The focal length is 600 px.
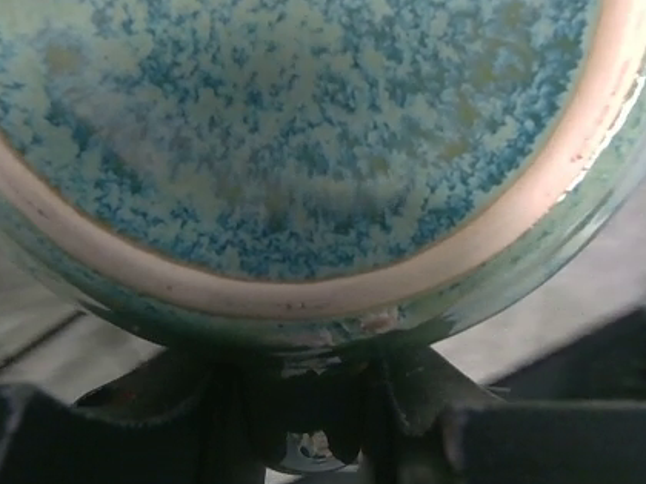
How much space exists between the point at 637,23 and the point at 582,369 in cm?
42.7

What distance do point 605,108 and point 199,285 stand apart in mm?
54

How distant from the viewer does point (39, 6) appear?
0.233ft

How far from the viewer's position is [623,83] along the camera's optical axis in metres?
0.07

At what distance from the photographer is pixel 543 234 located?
0.245ft

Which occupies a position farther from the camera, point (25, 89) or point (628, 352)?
point (628, 352)

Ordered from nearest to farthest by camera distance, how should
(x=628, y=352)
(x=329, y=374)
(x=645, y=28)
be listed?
(x=645, y=28) < (x=329, y=374) < (x=628, y=352)

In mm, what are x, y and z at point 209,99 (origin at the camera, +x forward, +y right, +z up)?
(73, -14, 17)

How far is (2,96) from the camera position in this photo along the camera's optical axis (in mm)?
74

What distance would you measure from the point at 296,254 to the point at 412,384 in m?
0.02

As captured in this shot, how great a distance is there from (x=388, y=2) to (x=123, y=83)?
0.03m

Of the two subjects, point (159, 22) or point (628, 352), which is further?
point (628, 352)

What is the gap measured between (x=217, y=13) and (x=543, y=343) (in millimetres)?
408

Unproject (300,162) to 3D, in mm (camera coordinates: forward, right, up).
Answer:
(74, -3, 10)

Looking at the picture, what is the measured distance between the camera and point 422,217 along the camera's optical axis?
0.244 feet

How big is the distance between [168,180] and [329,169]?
20 millimetres

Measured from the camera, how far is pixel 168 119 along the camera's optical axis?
0.07 metres

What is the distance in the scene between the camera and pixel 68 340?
24.9 centimetres

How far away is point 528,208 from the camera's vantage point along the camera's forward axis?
0.07m

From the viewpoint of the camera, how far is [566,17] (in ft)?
0.22

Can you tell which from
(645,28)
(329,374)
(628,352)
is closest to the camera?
(645,28)

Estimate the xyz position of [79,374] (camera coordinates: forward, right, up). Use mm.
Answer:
(252, -100, -54)
